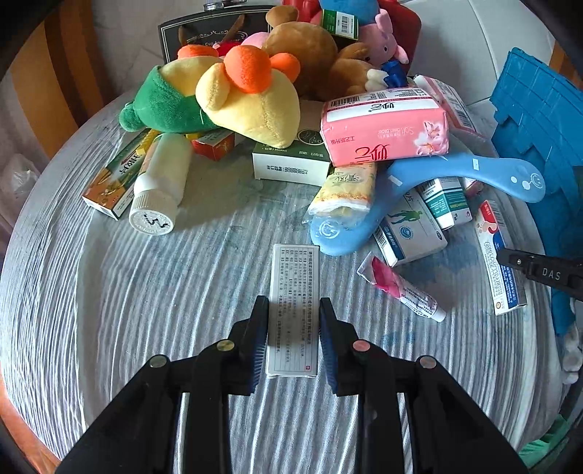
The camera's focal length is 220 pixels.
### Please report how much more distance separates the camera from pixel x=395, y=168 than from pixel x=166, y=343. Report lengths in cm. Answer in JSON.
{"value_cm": 3.5}

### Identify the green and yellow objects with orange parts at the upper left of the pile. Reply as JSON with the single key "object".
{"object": "plush toys"}

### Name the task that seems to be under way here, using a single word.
Sorting

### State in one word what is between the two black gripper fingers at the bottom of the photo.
Box

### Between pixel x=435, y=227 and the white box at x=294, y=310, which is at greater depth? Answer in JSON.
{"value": "pixel x=435, y=227"}

